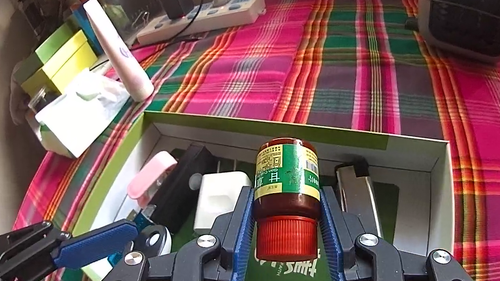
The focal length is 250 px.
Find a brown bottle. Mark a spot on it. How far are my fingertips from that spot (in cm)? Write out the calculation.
Where the fingertips would meet: pixel (286, 200), depth ≈ 12.9 cm
Brown bottle: pixel (286, 210), depth ≈ 9.8 cm
Ahead = object depth - fingertip depth = 9.8 - 12.9 = -3.1 cm
Right of the fingertips ≈ 0.0 cm
Down from the fingertips ≈ -0.4 cm
Straight-line distance = sqrt(ahead^2 + right^2 + down^2) = sqrt((-3.1)^2 + 0.0^2 + (-0.4)^2) = 3.1 cm
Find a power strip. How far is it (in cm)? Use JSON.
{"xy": [240, 10], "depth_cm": 33.2}
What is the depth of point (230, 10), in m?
0.341
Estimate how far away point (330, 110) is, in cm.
20.3
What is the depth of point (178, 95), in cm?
25.9
